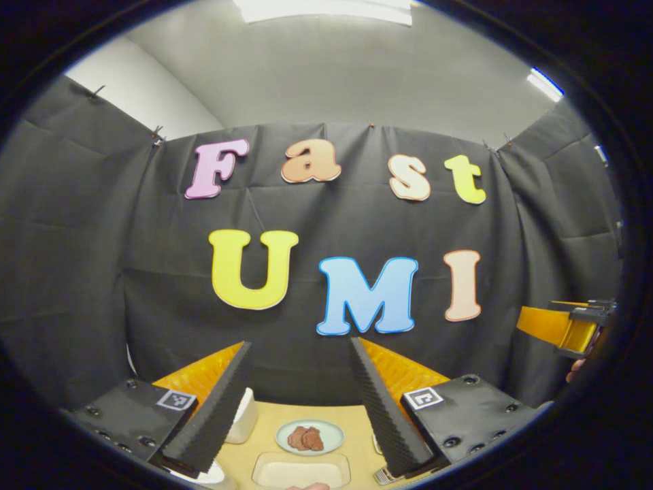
point-to-point distance the point at <260, 376>–the point at <267, 385> (inches) = 2.2
point-to-point distance the point at <147, 131>–the point at <162, 361> (inches) = 57.7
point-to-point distance the point at <335, 214>–the point at <355, 341> (inches) = 27.2
